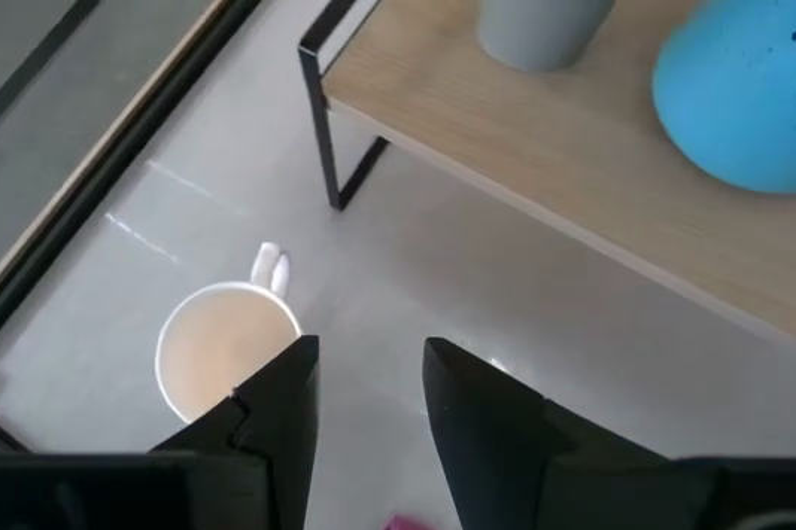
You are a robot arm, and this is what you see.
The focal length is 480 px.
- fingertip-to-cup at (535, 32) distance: 19.4 centimetres.
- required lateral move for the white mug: Left.
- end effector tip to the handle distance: 19.9 centimetres.
